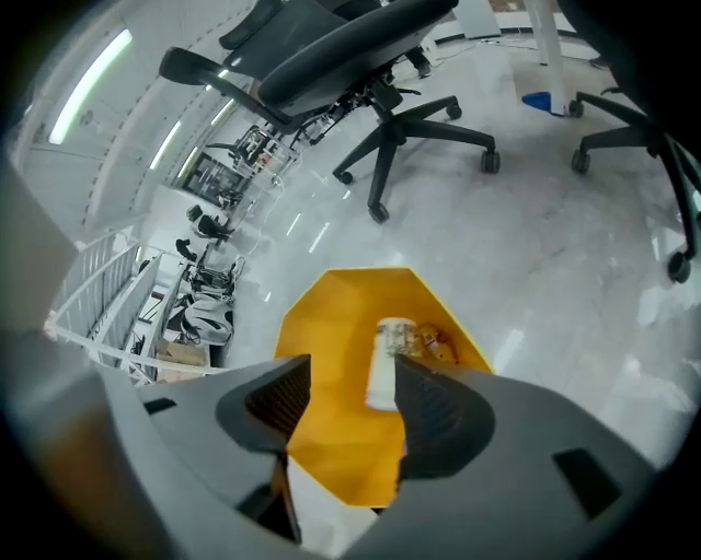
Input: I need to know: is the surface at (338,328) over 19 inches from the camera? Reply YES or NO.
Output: NO
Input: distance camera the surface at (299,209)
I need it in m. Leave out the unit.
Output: 1.012
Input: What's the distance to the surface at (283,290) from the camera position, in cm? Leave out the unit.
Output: 80.6
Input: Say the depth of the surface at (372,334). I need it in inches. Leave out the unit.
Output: 11.8
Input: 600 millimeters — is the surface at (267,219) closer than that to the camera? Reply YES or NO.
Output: NO
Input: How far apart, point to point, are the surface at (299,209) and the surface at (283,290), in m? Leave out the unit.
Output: 0.555
